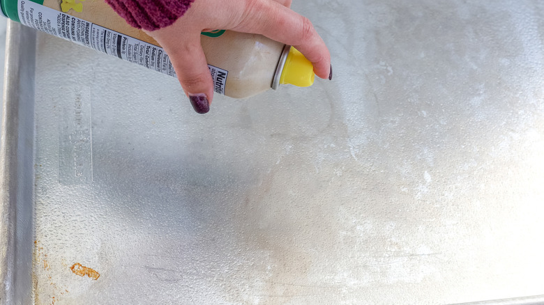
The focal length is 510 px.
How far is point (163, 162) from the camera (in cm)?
46.6
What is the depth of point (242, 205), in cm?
45.5
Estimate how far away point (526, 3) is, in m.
0.556
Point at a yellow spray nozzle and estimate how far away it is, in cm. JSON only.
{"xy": [297, 69], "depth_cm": 38.3}
